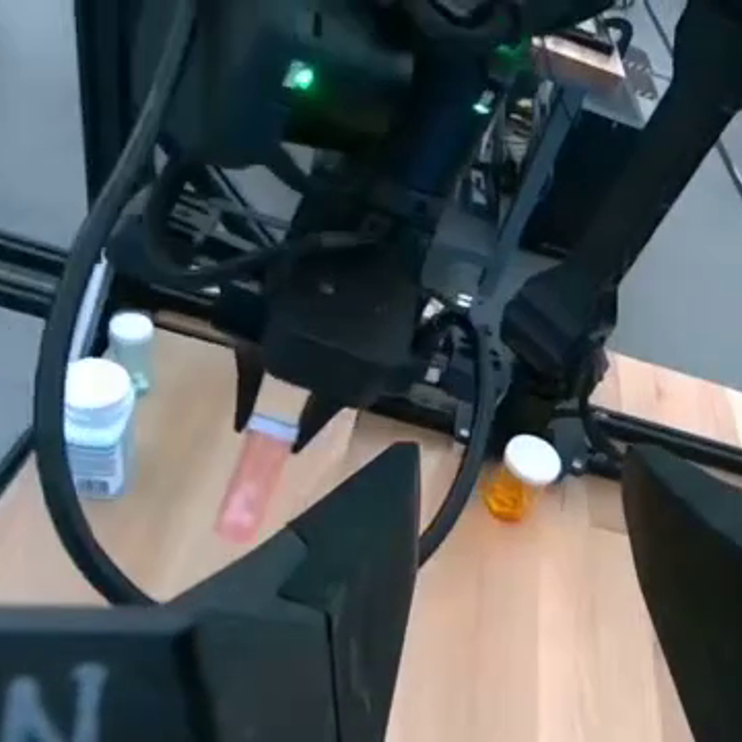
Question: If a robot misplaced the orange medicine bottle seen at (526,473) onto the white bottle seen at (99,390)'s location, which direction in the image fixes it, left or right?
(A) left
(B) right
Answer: B

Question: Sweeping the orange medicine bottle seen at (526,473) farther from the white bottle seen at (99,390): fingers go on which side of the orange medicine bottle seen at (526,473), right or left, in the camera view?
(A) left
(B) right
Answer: A

